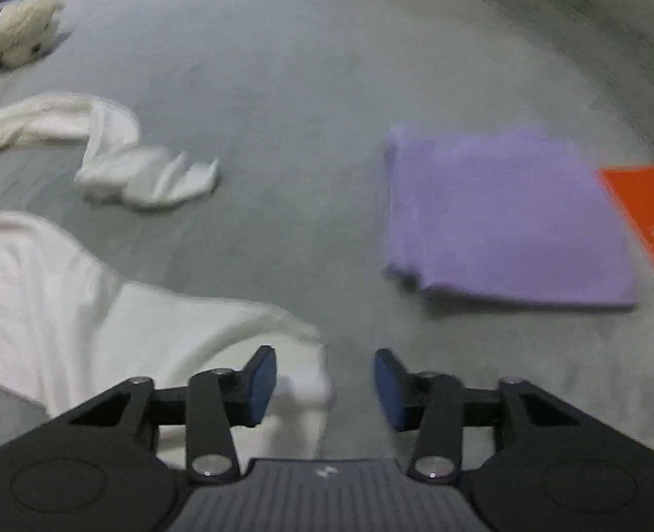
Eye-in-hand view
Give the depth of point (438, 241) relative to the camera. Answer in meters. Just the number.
0.21
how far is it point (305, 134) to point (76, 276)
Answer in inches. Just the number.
8
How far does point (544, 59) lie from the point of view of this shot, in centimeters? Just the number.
42
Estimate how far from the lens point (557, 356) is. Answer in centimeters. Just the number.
19
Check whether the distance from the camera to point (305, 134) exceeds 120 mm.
Yes.
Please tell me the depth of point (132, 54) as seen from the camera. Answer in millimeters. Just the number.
391
